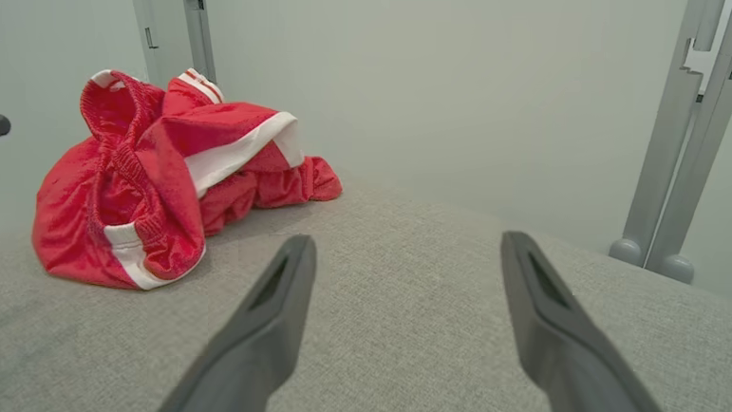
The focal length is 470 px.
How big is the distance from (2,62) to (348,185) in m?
0.60

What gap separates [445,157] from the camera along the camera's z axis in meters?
0.78

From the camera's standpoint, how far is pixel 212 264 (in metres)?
0.34

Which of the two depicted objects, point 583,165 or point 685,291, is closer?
point 685,291

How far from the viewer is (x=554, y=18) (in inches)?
23.54

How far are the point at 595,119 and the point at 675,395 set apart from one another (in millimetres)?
458

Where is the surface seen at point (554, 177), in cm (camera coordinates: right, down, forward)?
(27.5, -4.2, 66.8)

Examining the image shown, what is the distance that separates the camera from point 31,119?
75.6 centimetres

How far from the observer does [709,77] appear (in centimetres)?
50.6

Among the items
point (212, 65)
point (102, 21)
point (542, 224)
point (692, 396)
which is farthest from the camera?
point (212, 65)

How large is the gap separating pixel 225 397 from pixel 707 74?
62.3 cm

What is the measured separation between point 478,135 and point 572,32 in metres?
0.20

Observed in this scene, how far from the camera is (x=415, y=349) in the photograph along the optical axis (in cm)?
25.6

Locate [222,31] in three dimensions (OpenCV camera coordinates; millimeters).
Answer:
(-323, -396, 1080)

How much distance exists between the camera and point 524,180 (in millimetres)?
701

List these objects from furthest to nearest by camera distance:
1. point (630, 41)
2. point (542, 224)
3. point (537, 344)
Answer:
point (542, 224) → point (630, 41) → point (537, 344)

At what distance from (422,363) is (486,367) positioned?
0.111 feet

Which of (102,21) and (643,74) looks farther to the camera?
(102,21)

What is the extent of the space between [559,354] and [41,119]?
0.90 m

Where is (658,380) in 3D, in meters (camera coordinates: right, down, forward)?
(0.153, 0.091, 0.234)

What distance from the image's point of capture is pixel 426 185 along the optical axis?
828 millimetres

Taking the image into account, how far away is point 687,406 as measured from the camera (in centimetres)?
21.8
